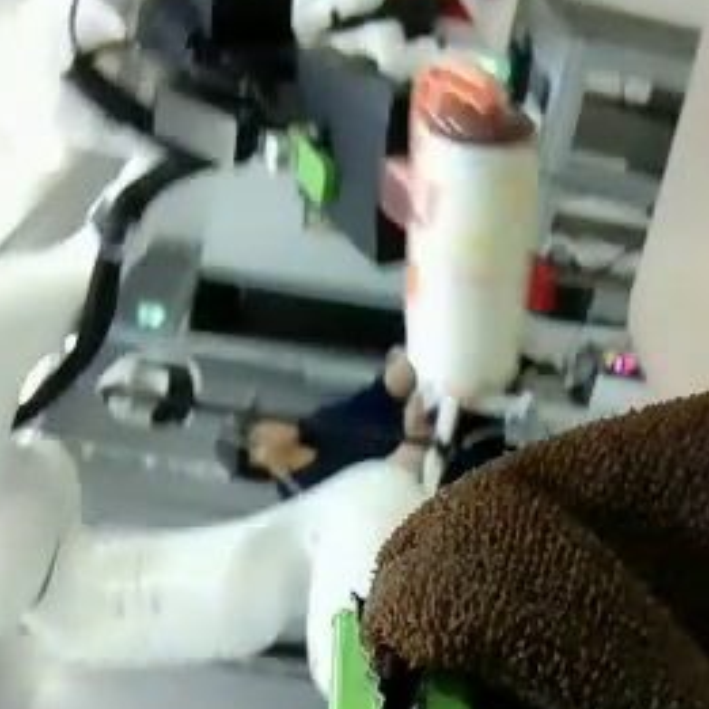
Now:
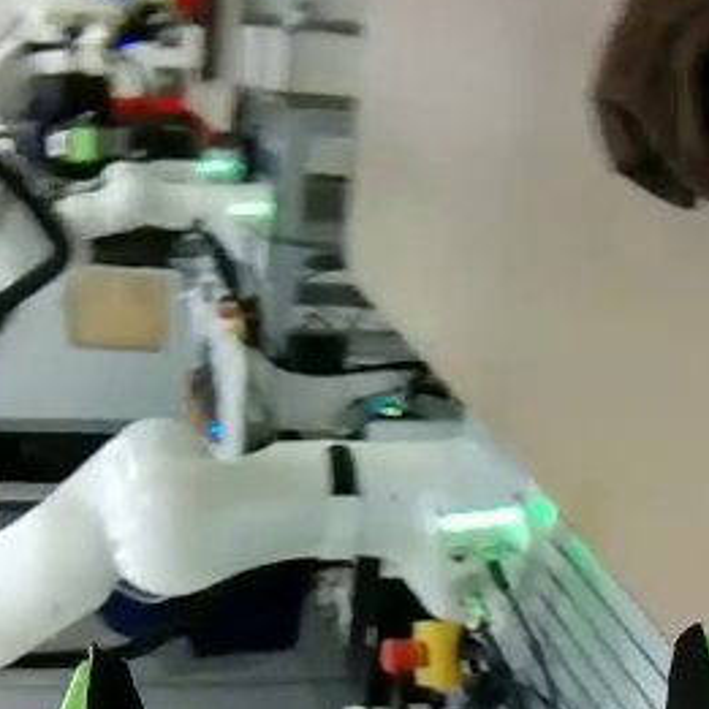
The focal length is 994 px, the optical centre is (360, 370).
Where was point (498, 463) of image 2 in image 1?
out of view
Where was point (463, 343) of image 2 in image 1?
out of view
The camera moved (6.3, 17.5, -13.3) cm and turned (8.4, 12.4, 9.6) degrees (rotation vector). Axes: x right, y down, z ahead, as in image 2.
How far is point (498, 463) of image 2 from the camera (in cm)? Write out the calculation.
Same point in image 1: out of view, so can't triangulate
Depth by eye: about 93.7 cm
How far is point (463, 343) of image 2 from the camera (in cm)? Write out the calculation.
Same point in image 1: out of view, so can't triangulate
Depth by eye: about 72.1 cm
